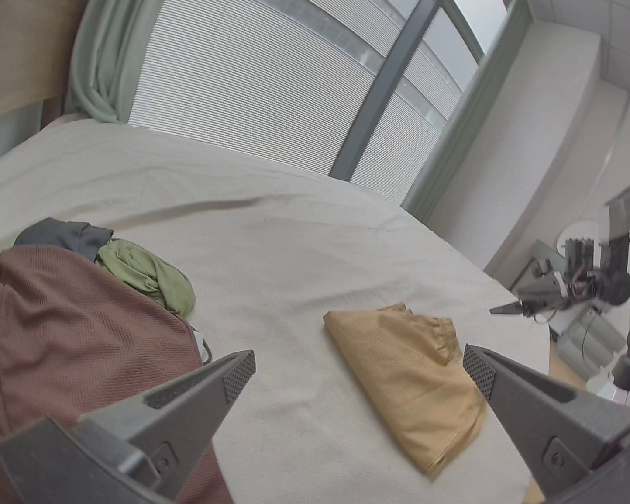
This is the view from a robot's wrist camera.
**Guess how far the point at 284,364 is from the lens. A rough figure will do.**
roughly 27 centimeters

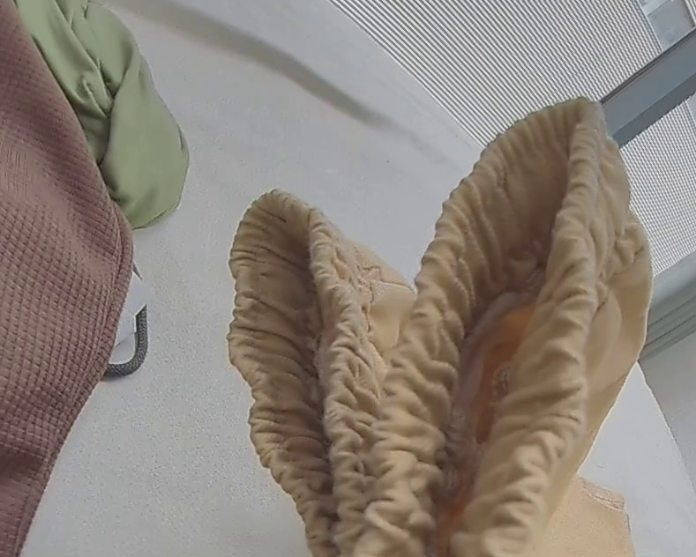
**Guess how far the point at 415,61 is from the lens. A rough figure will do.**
roughly 121 centimeters

